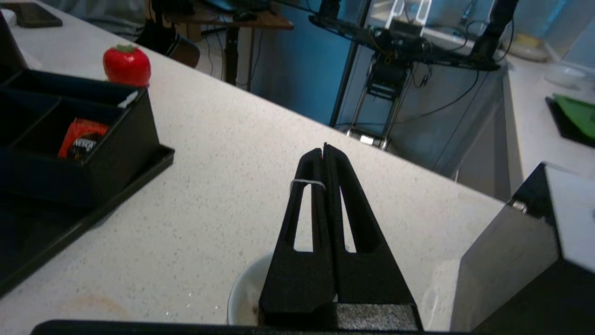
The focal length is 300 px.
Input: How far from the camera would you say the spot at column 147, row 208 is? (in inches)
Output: 13.2 in.
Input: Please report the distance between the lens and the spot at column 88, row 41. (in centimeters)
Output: 66.2 cm.
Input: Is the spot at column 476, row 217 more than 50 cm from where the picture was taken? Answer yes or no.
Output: No.
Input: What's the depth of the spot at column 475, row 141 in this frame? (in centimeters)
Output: 109.3 cm.
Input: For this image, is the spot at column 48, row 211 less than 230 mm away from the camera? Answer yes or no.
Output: No.
